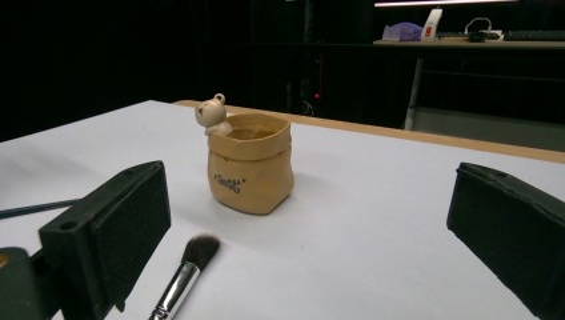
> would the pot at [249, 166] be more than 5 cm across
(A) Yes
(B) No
(A) Yes
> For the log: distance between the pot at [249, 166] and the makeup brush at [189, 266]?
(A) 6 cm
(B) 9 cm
(B) 9 cm
